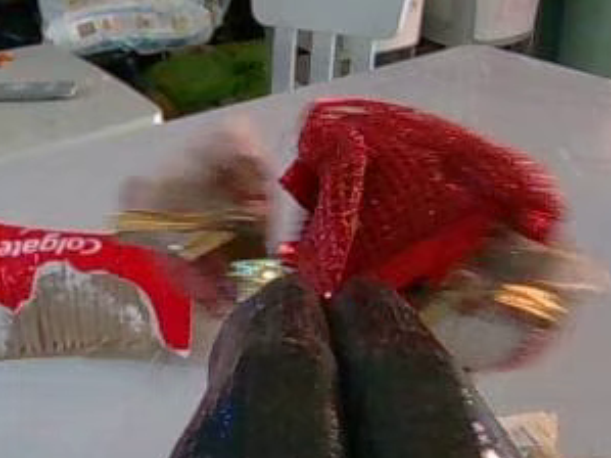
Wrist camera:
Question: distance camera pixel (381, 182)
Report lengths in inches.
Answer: Approximately 4.6 inches.

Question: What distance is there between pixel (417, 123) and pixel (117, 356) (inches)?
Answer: Approximately 9.1 inches.

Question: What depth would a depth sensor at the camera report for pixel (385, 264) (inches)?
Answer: Approximately 4.6 inches.

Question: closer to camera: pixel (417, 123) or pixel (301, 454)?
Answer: Pixel (301, 454).

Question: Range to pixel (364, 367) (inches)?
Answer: Approximately 2.9 inches.

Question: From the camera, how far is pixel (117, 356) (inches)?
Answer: Approximately 12.8 inches.

